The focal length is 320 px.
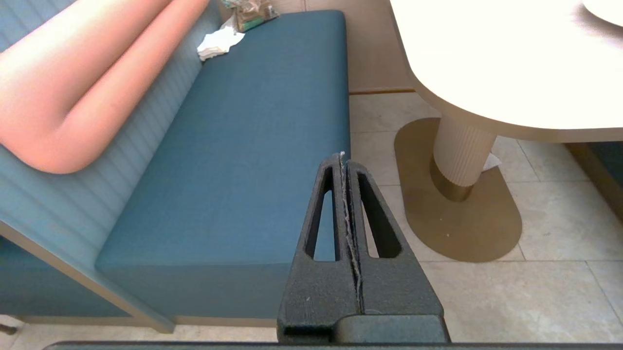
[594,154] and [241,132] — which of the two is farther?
[594,154]

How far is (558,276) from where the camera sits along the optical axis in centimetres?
100.3

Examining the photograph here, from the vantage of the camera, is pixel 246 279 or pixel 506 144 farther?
pixel 506 144

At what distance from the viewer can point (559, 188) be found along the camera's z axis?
3.990 ft

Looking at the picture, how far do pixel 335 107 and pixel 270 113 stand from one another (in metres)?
0.171

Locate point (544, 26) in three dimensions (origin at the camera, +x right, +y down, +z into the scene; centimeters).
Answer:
(36.1, -23.8, 49.1)

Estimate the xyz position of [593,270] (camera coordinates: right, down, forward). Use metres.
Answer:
(0.896, 0.290, 1.006)

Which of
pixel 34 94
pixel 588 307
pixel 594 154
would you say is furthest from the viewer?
pixel 594 154

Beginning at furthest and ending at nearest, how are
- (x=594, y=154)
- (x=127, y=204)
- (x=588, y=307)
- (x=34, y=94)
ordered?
(x=594, y=154), (x=588, y=307), (x=127, y=204), (x=34, y=94)

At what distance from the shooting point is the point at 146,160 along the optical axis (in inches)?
30.18

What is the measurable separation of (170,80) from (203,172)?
36.1 centimetres

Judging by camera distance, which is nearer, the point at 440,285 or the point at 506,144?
the point at 440,285

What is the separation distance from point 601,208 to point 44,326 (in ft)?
6.368

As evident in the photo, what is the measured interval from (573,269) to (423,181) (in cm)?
55.0

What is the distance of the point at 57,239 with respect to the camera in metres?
0.523

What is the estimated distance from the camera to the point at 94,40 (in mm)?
585

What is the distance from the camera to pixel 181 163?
0.754m

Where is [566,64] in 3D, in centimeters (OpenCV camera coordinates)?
(33.5, -15.1, 41.6)

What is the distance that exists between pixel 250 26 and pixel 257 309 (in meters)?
1.072

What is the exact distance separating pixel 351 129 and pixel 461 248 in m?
0.731

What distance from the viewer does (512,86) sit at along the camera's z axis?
387mm

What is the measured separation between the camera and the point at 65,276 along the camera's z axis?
0.624 metres

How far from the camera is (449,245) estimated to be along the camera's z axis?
108.3 cm
